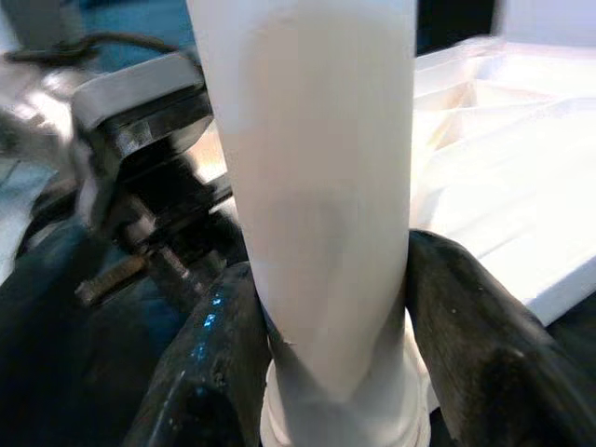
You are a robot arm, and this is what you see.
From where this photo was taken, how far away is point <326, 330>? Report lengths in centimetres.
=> 7.4 centimetres
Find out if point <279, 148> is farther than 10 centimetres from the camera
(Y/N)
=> N
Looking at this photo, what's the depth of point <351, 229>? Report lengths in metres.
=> 0.066 metres
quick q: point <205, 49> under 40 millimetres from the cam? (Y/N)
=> N
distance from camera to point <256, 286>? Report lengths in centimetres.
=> 7.7 centimetres
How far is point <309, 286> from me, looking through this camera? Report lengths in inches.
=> 2.8 inches
